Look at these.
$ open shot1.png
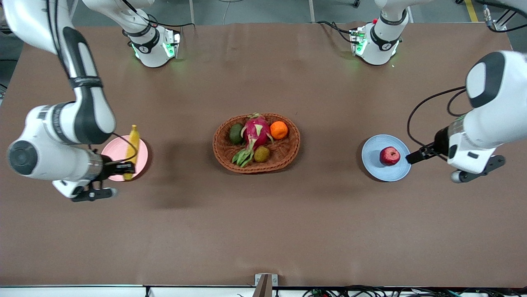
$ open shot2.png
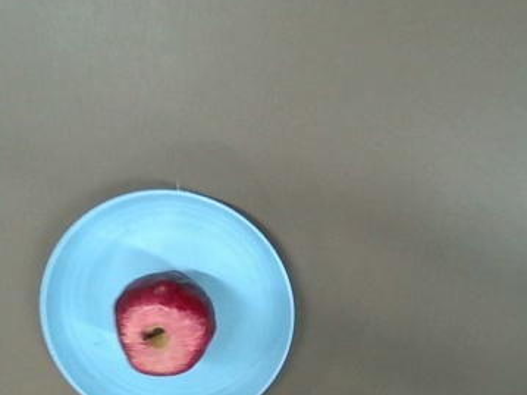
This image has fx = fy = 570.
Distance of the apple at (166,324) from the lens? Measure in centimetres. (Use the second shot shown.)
38.3
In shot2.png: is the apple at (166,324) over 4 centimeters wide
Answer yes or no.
Yes.
